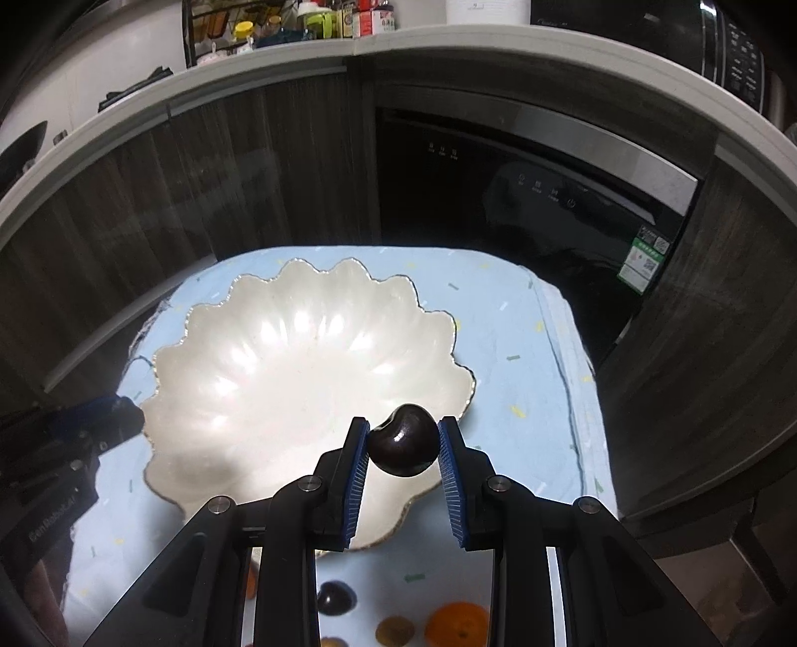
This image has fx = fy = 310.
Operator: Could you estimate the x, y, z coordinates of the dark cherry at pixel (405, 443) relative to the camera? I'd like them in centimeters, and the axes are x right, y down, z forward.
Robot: (0.1, 3.6, 10.7)
